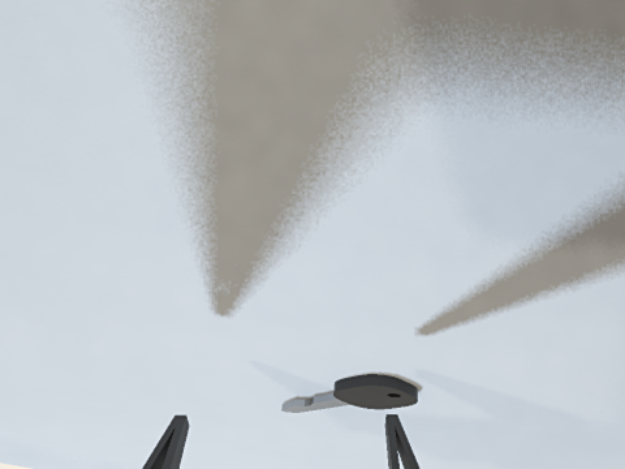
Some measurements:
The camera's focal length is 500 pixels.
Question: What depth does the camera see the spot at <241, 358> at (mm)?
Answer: 138

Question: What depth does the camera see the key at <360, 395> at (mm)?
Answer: 145

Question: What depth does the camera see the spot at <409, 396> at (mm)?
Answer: 142

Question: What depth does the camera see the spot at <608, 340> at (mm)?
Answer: 105

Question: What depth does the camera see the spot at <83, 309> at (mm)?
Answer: 119

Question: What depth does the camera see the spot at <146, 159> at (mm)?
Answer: 70

